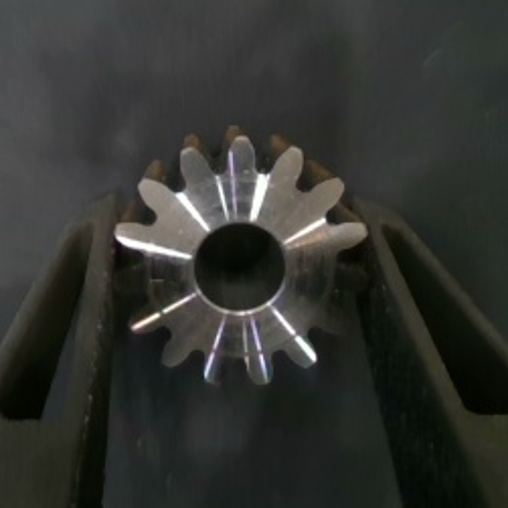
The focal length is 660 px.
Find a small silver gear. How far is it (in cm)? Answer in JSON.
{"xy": [254, 290], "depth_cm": 11.4}
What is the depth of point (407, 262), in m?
0.103
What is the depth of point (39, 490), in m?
0.068
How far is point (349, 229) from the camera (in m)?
0.109
